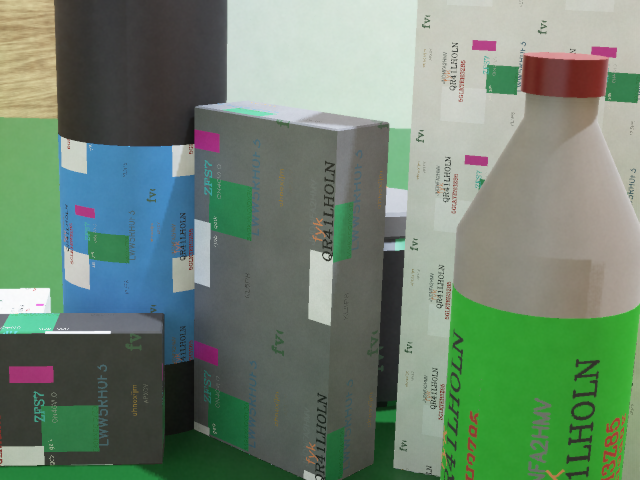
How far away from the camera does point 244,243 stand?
1.732 feet

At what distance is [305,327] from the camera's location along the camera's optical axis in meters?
0.510

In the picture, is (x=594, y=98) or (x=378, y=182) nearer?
(x=594, y=98)

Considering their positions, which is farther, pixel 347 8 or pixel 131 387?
pixel 347 8

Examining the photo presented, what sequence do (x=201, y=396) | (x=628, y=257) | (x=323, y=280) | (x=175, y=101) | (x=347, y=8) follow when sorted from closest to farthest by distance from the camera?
(x=628, y=257) < (x=323, y=280) < (x=175, y=101) < (x=201, y=396) < (x=347, y=8)

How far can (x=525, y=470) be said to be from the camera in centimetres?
39.0

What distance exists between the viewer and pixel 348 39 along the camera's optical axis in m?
3.669

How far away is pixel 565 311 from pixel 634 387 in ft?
0.459

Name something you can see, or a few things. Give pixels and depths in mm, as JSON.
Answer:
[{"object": "bottle", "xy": [545, 295], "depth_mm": 373}]

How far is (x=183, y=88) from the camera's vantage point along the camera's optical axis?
0.531 meters

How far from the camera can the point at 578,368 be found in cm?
37.9

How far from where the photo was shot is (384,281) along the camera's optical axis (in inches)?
23.30

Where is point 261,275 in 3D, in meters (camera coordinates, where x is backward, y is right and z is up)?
(-0.524, -0.028, -0.017)

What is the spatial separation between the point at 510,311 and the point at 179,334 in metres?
0.231

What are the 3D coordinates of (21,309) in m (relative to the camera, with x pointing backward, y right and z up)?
(-0.682, -0.188, -0.044)

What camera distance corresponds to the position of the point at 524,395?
0.383 m

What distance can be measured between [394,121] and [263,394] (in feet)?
10.337

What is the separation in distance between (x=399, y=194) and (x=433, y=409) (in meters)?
0.153
